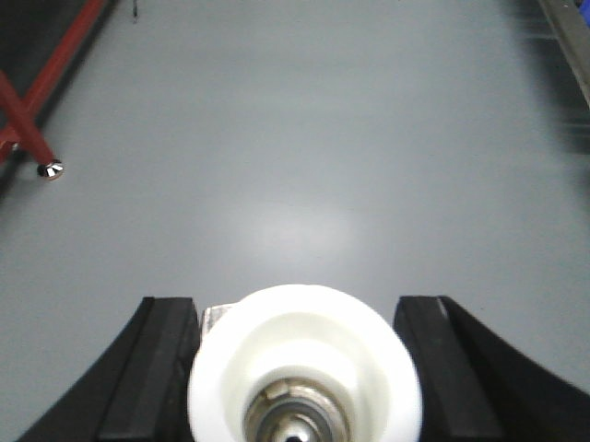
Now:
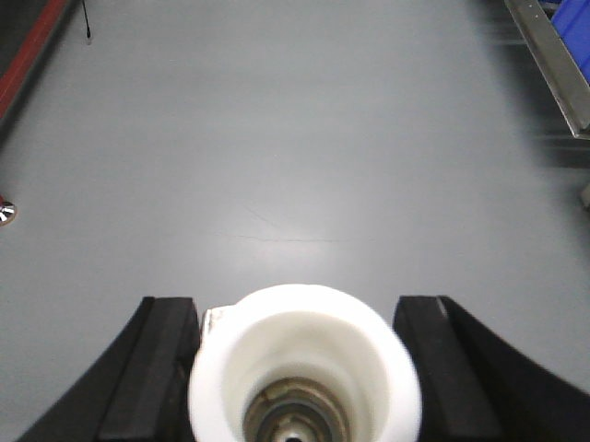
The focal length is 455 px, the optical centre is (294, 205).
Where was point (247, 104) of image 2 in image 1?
[280, 83]
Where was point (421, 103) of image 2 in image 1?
[448, 89]
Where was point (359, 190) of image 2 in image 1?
[383, 165]
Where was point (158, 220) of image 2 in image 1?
[192, 182]
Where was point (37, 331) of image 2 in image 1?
[80, 271]
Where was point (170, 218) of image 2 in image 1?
[203, 181]
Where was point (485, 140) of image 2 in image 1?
[508, 126]
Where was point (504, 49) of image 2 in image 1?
[533, 42]
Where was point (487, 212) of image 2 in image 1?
[505, 192]
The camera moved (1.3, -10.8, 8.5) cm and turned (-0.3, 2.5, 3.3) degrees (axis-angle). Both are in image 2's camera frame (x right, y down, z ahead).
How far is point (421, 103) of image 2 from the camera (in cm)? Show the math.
In image 1: (448, 89)
Lens distortion: small
Corrected for the turn = (448, 89) rotated by (0.3, -2.5, -3.3) degrees = (420, 80)
Disparity in y = 80 - 103 = -23 px
Pixels from centre = 80 - 205 = -125 px
Depth = (focal length × move down - pixels from centre × move ahead) / disparity = (455 × (-10.8) - (-125) × 8.5) / (-23) = (-4914 - (-1062.5)) / (-23) = -3851.5 / (-23) = 167.5 cm
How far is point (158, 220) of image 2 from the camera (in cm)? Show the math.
In image 1: (192, 182)
Lens distortion: small
Corrected for the turn = (192, 182) rotated by (0.3, -2.5, -3.3) degrees = (170, 186)
Disparity in y = 186 - 220 = -34 px
Pixels from centre = 186 - 205 = -19 px
Depth = (focal length × move down - pixels from centre × move ahead) / disparity = (455 × (-10.8) - (-19) × 8.5) / (-34) = (-4914 - (-161.5)) / (-34) = -4752.5 / (-34) = 139.8 cm
